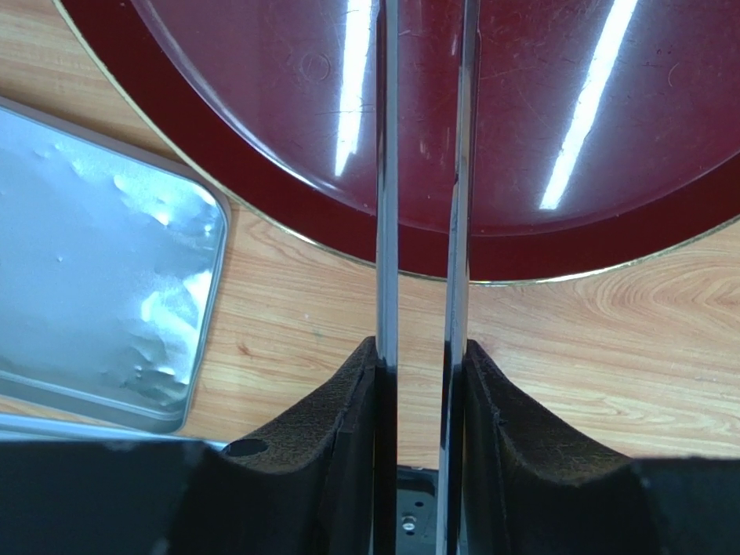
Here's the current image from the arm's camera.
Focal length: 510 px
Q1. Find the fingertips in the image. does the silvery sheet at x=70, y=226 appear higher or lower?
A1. Higher

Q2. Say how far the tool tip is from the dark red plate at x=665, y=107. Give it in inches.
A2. About 5.4 in

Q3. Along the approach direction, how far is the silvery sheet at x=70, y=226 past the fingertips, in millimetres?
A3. About 92 mm

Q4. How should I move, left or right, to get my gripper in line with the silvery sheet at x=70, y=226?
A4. Left

